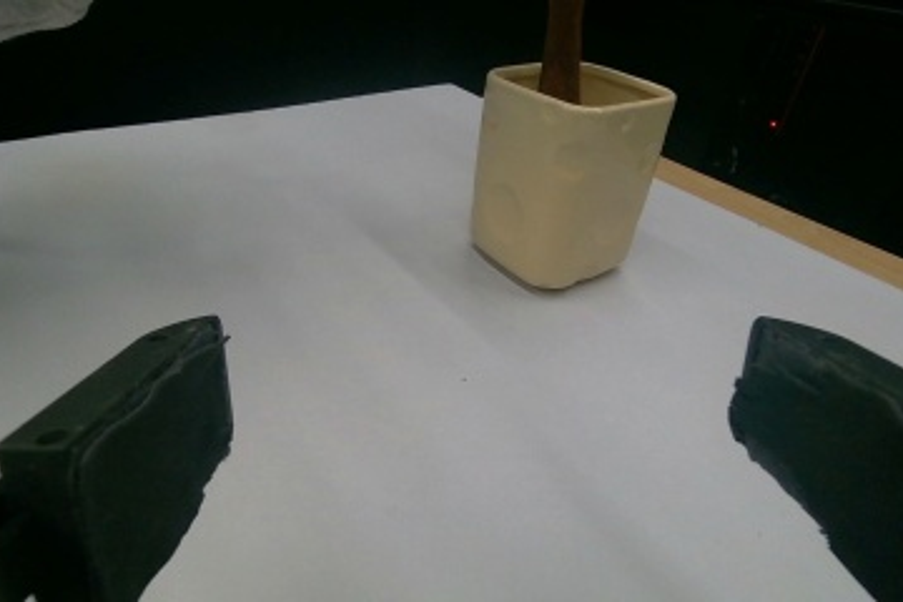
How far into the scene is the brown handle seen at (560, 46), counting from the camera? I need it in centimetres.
28.9 cm.

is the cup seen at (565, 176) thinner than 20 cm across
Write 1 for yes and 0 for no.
1

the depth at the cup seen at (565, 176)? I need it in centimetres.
27.4 cm.

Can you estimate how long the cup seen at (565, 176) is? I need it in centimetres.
13.7 cm.

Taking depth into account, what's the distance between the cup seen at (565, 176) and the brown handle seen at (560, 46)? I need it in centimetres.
7.4 cm.

